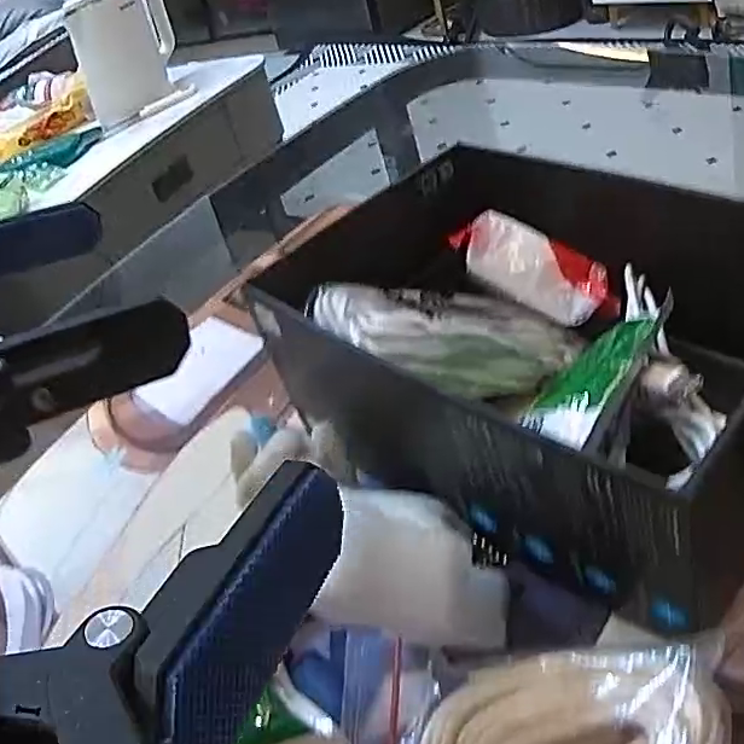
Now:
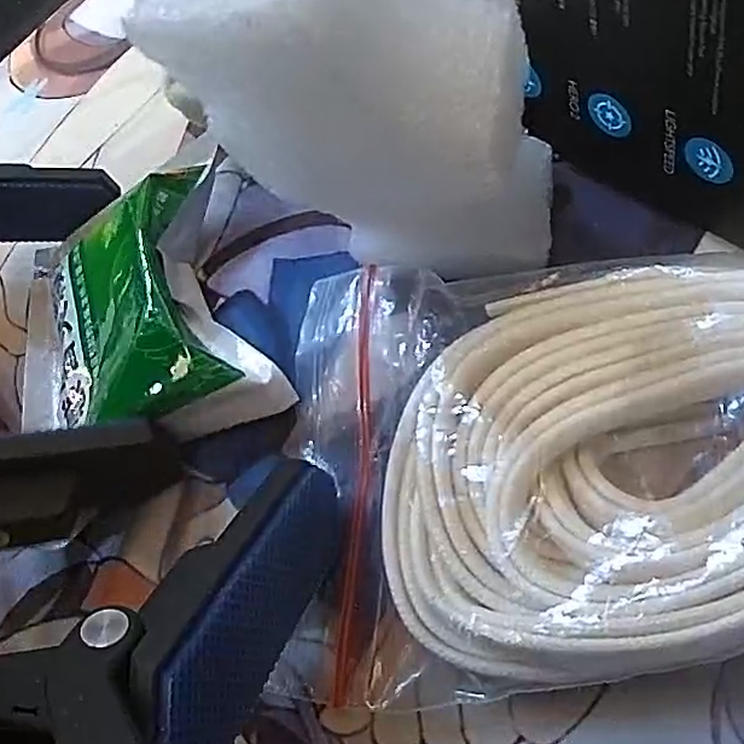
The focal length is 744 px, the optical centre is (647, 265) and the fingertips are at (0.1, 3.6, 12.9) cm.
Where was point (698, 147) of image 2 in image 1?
[593, 572]
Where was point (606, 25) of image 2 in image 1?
[524, 506]
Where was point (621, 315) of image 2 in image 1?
[544, 686]
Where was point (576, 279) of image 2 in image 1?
[520, 662]
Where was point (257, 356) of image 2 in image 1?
[320, 712]
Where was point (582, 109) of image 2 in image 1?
[523, 543]
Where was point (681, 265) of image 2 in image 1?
[584, 652]
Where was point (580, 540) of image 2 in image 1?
out of view
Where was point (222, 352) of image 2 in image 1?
[295, 708]
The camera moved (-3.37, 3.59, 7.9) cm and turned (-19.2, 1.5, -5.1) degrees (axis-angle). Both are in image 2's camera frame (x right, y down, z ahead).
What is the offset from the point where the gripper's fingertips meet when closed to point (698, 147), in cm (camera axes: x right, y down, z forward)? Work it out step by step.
Same point in image 1: (593, 572)
Lens distortion: too large to triangulate
Depth by eye ≈ 13.0 cm
Right of the camera = (x − centre x) × depth / focal length = (698 − 647) × 13.0 / 744 = 0.9 cm
Down from the camera = (y − centre y) × depth / focal length = (147 − 265) × 13.0 / 744 = -2.1 cm
Offset = (right, down, depth) − fingertips = (0.9, -2.1, 13.0) − (0.1, 3.6, 12.9) = (0.8, -5.7, 0.1) cm
Would closing now pinch that exact spot? no
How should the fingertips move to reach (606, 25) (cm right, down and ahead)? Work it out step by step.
Same point in image 1: (524, 506)
Lens distortion: too large to triangulate
Depth by eye ≈ 12.1 cm
Right of the camera = (x − centre x) × depth / focal length = (606 − 647) × 12.1 / 744 = -0.7 cm
Down from the camera = (y − centre y) × depth / focal length = (25 − 265) × 12.1 / 744 = -3.9 cm
Offset = (right, down, depth) − fingertips = (-0.7, -3.9, 12.1) − (0.1, 3.6, 12.9) = (-0.8, -7.5, -0.8) cm
Would closing now pinch that exact spot? no
